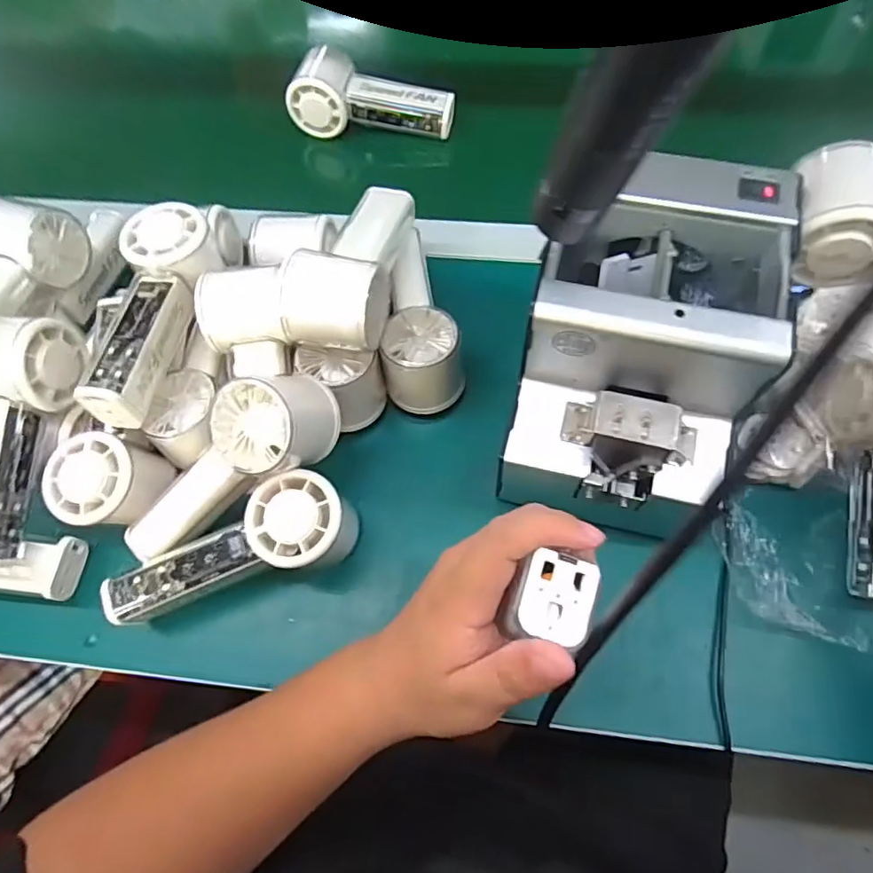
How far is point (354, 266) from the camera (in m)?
0.357
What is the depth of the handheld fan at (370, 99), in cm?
52.9
